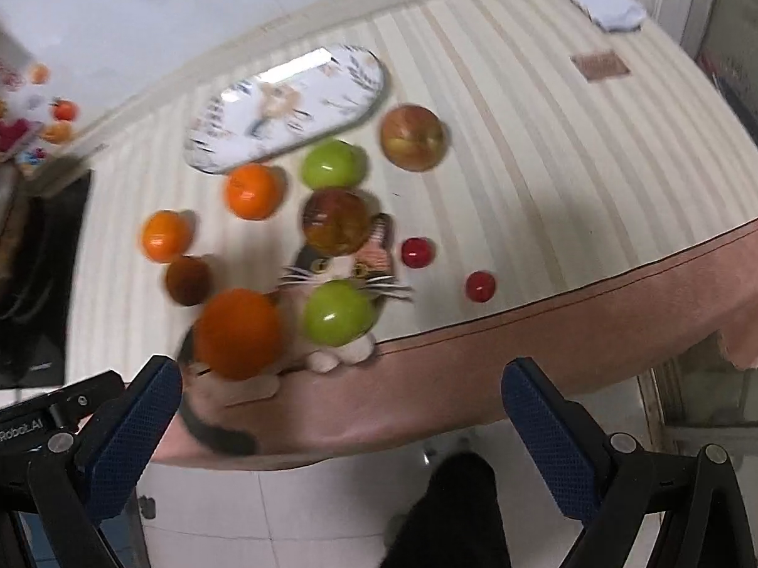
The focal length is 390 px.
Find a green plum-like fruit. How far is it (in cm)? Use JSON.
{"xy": [337, 313], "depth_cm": 31.6}
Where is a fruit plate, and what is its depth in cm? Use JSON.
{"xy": [327, 89], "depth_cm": 46.6}
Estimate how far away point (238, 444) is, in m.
0.33
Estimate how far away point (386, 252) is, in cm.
36.2
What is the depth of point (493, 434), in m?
0.92
